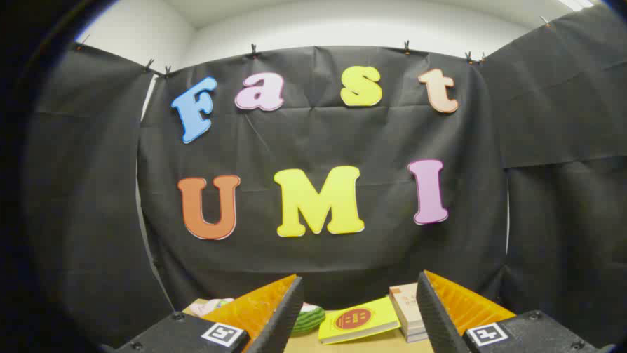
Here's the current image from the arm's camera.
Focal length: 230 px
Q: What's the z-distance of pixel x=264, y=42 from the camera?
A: In this image, the depth of pixel x=264, y=42 is roughly 1138 millimetres.
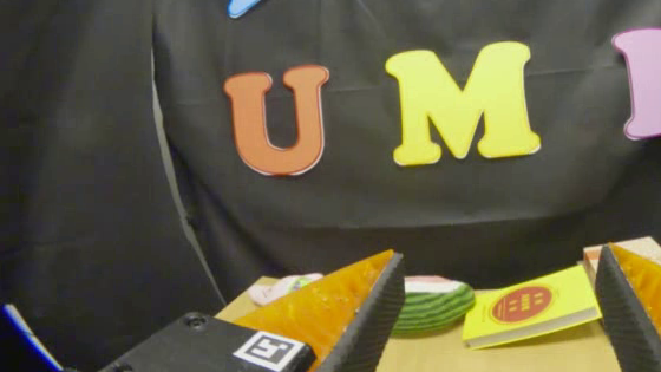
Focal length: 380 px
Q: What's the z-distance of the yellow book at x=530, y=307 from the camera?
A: In this image, the depth of the yellow book at x=530, y=307 is roughly 629 millimetres.
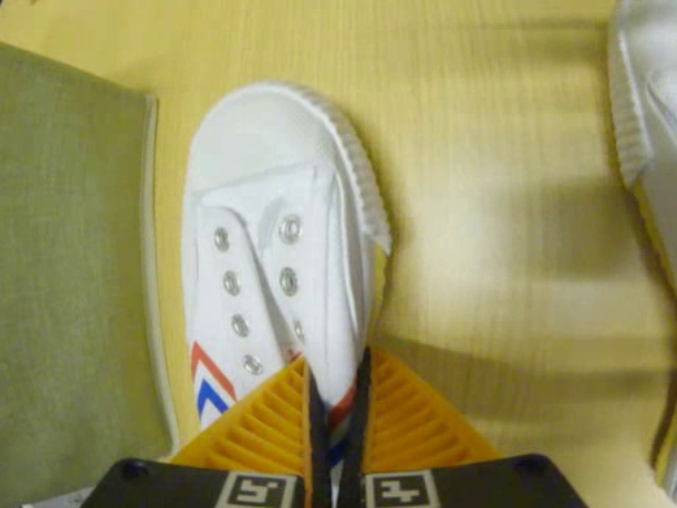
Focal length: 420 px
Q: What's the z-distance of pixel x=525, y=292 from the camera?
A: In this image, the depth of pixel x=525, y=292 is roughly 146 millimetres.
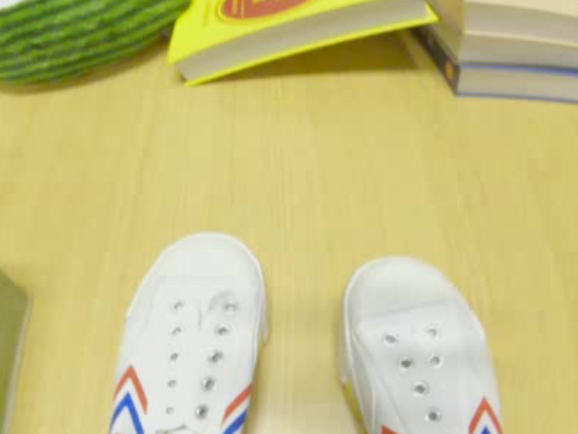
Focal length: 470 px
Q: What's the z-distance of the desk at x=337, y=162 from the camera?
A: In this image, the depth of the desk at x=337, y=162 is roughly 401 millimetres.
